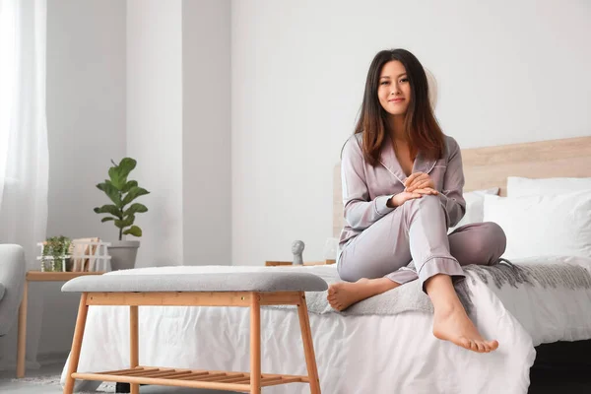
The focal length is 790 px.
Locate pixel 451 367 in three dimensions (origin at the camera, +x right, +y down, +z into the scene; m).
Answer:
(0.40, 0.43, 1.99)

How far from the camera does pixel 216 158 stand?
5.03m

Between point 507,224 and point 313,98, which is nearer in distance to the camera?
point 507,224

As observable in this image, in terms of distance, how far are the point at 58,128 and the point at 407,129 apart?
9.59ft

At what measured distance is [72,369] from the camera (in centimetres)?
223

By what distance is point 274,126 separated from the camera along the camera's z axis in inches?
193

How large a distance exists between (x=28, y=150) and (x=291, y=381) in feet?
9.39

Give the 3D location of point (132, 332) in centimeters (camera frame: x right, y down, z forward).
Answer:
(-52, 43, 252)

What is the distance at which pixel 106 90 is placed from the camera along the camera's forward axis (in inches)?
196

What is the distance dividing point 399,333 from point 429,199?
36 centimetres

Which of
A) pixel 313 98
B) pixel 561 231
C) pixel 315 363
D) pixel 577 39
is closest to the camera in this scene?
pixel 315 363

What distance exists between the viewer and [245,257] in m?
4.99

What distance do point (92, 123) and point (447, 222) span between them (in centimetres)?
325

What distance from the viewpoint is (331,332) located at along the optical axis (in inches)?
87.2

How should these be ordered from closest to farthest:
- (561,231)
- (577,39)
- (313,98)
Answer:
(561,231)
(577,39)
(313,98)

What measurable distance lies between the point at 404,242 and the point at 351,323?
0.27 m

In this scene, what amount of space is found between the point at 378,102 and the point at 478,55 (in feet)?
5.74

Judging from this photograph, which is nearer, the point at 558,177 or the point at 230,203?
the point at 558,177

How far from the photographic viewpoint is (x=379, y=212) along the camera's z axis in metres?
2.21

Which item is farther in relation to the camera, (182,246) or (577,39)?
(182,246)

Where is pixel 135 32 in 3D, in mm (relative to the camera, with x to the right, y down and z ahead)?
(-1041, -1066, 5105)

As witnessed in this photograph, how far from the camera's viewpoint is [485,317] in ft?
6.44

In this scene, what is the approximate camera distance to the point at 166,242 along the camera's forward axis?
4.82 m
